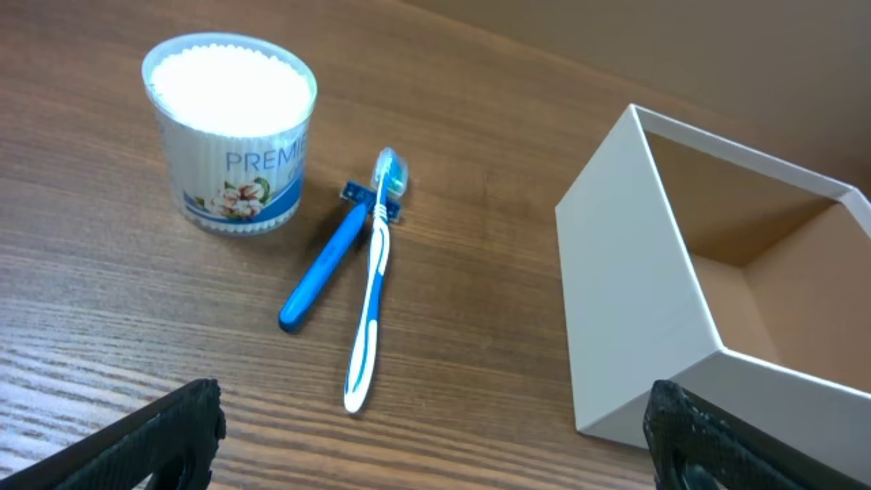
Swiping the round white-lidded jar away from the gripper: left or right, from the camera's view? left
If a tool sits on the right side of the round white-lidded jar in the camera's view and pushes it sideways, will the round white-lidded jar move away from the gripper? yes
